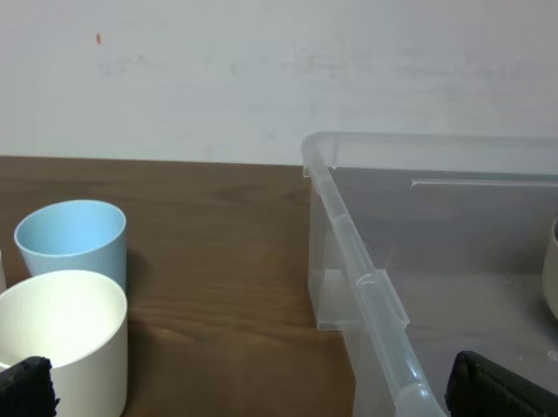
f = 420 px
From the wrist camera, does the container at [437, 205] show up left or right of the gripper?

Right.

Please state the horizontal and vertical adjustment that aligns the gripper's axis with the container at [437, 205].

Right 0.164 meters; down 0.062 meters.

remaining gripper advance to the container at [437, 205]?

0.251 meters.

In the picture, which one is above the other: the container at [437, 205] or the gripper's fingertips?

The container at [437, 205].

